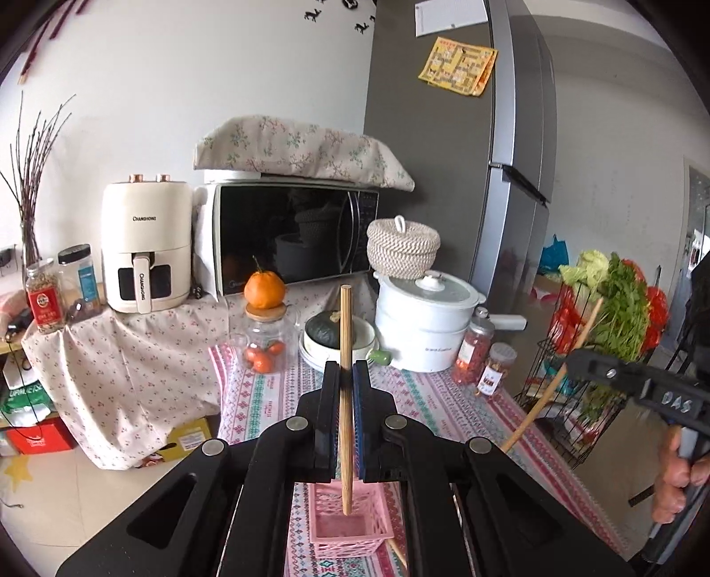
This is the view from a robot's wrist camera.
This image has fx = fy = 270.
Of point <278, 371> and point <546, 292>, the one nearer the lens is point <278, 371>.
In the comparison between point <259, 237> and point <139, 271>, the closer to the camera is point <139, 271>.
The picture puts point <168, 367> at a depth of 0.57 m.
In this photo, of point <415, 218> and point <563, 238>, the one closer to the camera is point <415, 218>.
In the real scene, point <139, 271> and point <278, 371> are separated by 0.36 m, point to point.
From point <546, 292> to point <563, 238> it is 0.66 m.
